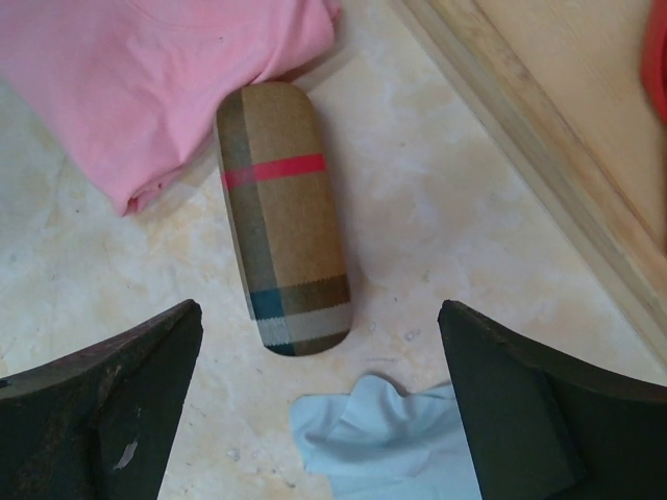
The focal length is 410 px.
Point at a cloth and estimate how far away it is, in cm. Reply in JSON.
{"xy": [126, 78], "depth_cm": 24.7}
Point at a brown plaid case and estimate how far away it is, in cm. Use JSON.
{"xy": [281, 208], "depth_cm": 22.3}
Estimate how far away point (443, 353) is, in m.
0.255
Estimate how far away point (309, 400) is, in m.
0.266
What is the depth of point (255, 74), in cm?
23.2
